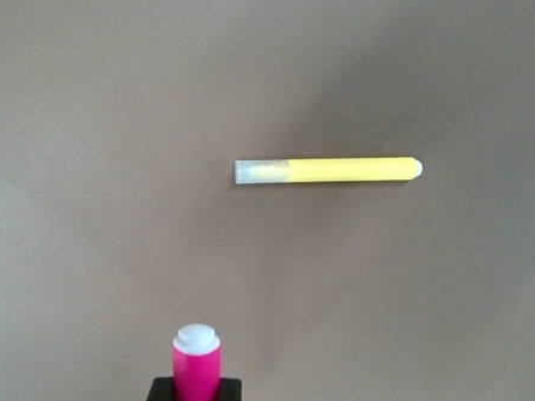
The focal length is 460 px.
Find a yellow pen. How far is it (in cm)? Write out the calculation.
Position in the image: (327, 171)
Edge pixels: (234, 172), (421, 168)
Span in pixels = √((421 − 234)² + (172 − 168)²) = 187 px
True span ≈ 13.2 cm
Depth = focal length × true span / span in pixels = 460 × 13.2 / 187 = 32.5 cm
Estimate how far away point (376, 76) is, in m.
0.315
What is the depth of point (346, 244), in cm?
34.2
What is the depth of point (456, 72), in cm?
32.3
